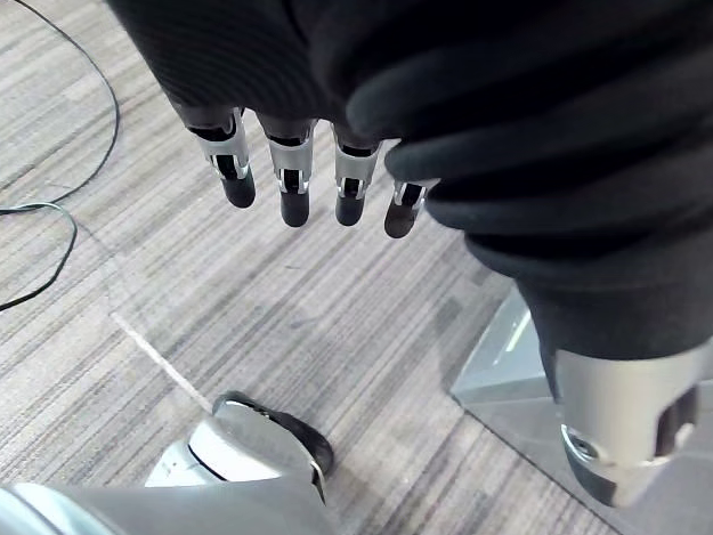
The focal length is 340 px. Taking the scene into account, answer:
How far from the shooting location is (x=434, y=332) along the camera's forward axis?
0.555 m

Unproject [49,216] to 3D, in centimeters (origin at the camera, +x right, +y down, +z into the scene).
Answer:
(-50.7, -8.4, 58.4)

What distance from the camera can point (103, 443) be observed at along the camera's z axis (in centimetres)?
46.8

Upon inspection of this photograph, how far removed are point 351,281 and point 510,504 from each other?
1.311 feet

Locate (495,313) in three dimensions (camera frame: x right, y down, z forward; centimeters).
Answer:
(23.5, 7.8, 57.2)

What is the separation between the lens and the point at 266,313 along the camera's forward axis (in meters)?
0.550

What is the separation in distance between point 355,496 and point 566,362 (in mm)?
498

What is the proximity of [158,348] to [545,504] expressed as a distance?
608 mm

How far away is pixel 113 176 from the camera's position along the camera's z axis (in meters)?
0.620

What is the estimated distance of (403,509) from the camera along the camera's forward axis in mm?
463

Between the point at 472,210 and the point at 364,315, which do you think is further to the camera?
the point at 364,315

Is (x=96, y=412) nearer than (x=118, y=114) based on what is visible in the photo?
Yes

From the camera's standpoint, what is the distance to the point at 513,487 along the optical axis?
47.8 cm

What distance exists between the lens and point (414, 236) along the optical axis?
2.029ft

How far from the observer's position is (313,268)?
584 millimetres

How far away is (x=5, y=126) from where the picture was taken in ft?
2.099

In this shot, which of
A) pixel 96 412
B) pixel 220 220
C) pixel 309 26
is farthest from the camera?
pixel 220 220

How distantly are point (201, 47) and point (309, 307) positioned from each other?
20.03 inches

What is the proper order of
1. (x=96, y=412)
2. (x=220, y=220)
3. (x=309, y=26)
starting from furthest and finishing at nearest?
(x=220, y=220) → (x=96, y=412) → (x=309, y=26)

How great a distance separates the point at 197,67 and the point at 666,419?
0.126m

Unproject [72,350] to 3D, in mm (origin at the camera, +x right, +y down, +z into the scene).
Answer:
(-417, 123, 511)

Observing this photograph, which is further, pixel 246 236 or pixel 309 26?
pixel 246 236

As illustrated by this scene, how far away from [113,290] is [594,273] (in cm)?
65.0
